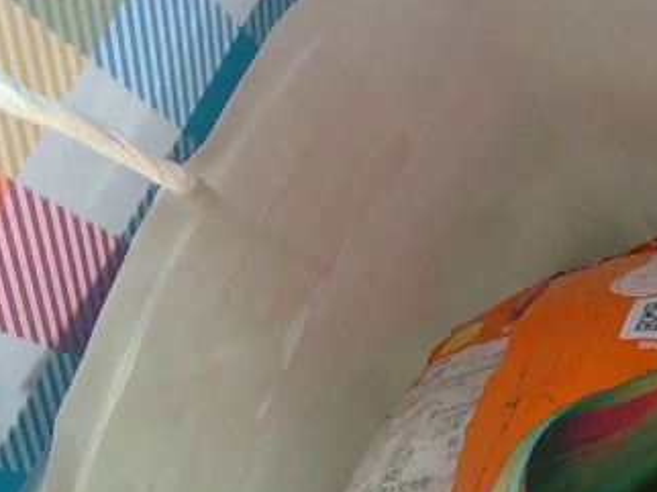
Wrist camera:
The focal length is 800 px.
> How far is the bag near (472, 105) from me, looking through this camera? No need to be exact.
0.18 meters
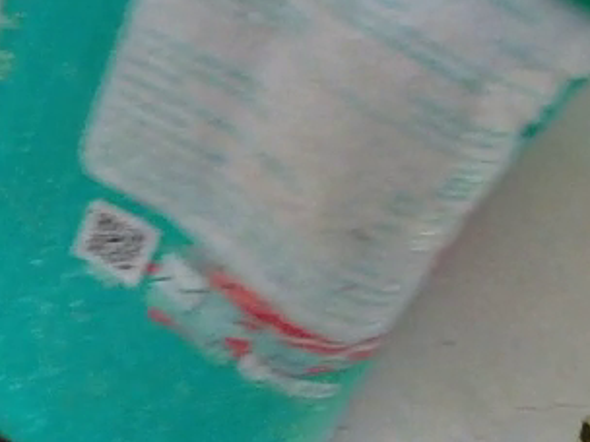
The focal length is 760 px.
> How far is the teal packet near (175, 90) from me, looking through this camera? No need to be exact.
0.10 meters
